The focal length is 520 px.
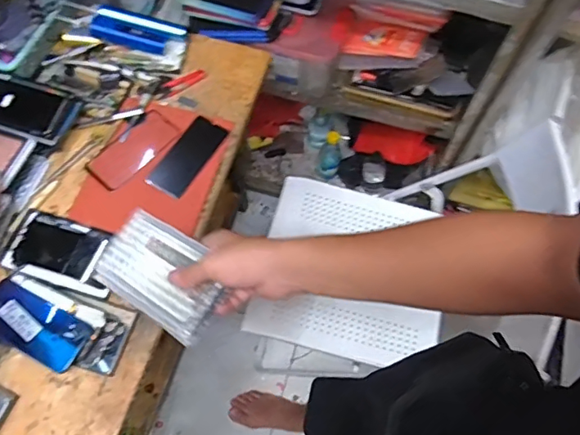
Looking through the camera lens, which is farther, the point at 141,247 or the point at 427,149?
the point at 427,149

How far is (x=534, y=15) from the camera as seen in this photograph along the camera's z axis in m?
0.71

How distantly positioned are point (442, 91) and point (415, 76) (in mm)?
81

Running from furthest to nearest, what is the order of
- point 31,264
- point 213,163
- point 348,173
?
point 348,173 → point 213,163 → point 31,264

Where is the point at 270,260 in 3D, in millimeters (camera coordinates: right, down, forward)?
(-19, 42, 510)

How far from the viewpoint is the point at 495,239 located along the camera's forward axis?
16.42 inches

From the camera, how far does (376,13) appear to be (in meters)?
1.04

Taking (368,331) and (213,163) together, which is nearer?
(213,163)

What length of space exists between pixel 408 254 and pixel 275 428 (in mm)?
1004

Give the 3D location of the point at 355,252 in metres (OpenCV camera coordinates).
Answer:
(0.061, 0.032, 0.482)

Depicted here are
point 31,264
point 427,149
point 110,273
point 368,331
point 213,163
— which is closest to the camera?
point 110,273

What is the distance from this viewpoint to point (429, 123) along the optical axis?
1.12m

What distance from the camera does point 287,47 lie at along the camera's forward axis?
0.99 meters

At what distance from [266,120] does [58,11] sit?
666 millimetres

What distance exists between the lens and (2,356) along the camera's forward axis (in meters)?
0.76

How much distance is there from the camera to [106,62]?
92.9cm

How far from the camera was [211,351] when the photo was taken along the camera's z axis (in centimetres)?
138.9

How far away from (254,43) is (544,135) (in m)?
0.55

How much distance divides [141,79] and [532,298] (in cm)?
75.2

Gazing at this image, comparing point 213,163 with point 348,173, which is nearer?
point 213,163

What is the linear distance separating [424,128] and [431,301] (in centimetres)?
74.8

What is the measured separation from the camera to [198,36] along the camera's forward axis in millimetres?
994

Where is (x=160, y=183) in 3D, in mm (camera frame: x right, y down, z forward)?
(-213, -56, 867)
